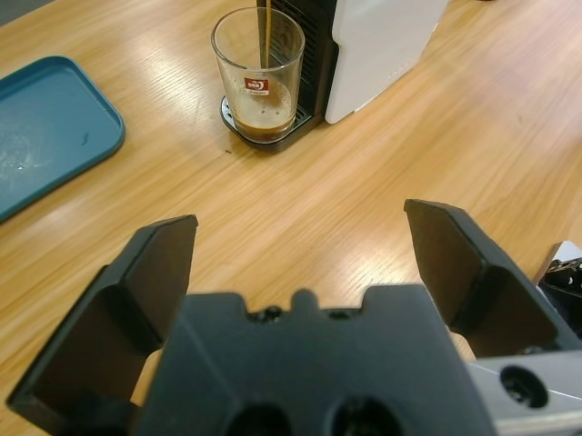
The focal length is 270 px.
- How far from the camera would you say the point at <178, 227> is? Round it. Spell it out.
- Ten centimetres
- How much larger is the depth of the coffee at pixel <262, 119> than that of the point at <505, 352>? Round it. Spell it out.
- Eighteen centimetres
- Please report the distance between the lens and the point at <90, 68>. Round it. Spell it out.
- Thirty-two centimetres
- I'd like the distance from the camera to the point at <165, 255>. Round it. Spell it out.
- Nine centimetres
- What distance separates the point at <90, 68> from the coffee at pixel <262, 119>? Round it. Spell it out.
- Twenty-five centimetres
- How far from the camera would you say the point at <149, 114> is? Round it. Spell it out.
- Thirty-one centimetres
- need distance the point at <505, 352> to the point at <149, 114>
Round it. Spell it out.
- Thirty-seven centimetres
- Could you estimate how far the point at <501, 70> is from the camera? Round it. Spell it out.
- Thirty-nine centimetres
